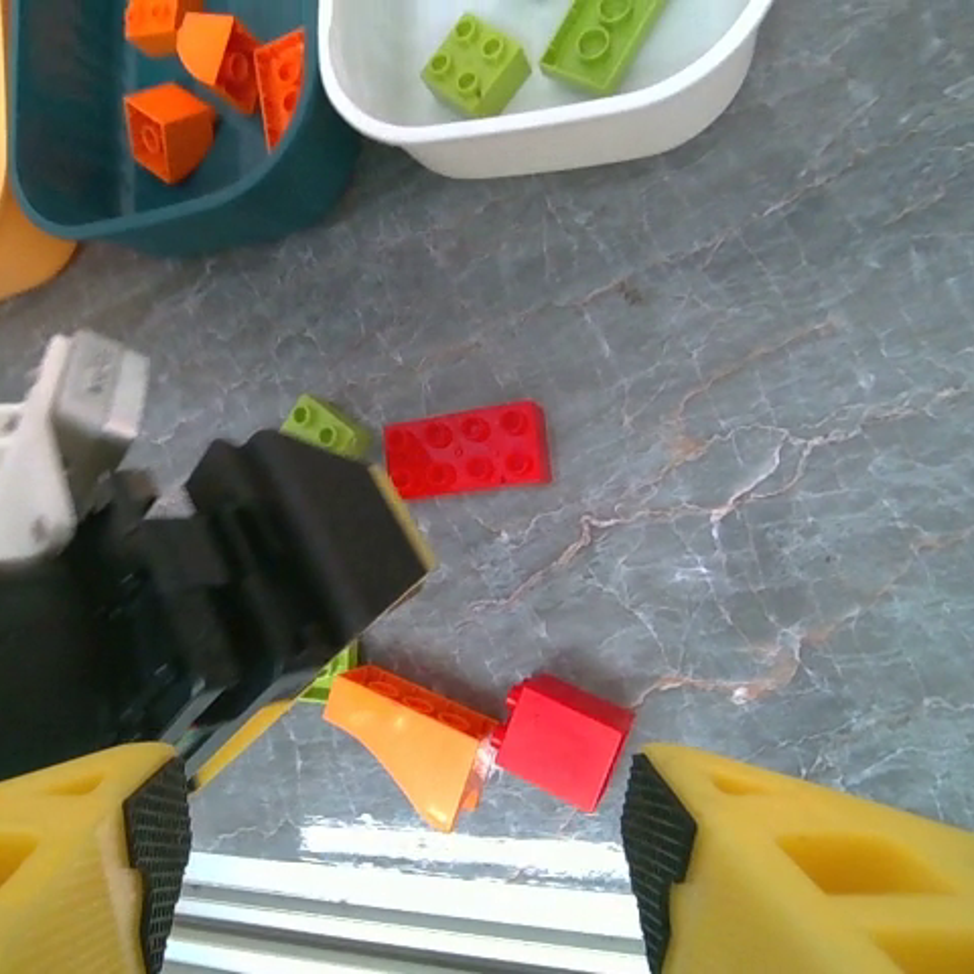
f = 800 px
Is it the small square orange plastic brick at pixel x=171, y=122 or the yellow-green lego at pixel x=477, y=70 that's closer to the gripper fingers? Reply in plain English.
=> Of the small square orange plastic brick at pixel x=171, y=122 and the yellow-green lego at pixel x=477, y=70, the fingers are closer to the yellow-green lego.
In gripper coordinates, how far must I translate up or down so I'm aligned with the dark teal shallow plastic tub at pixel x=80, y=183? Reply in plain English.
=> In the gripper frame, the vertical correction needed to align with the dark teal shallow plastic tub at pixel x=80, y=183 is 3.4 cm up.
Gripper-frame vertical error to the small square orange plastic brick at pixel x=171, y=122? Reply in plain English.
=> The gripper's vertical error to the small square orange plastic brick at pixel x=171, y=122, expressed in its own frame, is 6.1 cm up.
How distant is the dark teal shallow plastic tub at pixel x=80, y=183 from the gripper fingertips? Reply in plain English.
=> Measured at the fingertips, my distance to the dark teal shallow plastic tub at pixel x=80, y=183 is 38.5 cm.
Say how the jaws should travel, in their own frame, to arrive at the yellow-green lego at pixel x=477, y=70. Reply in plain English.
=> In the end effector's own frame, reaching the yellow-green lego at pixel x=477, y=70 takes a move of 3.1 cm right, 8.2 cm up and 29.4 cm forward.
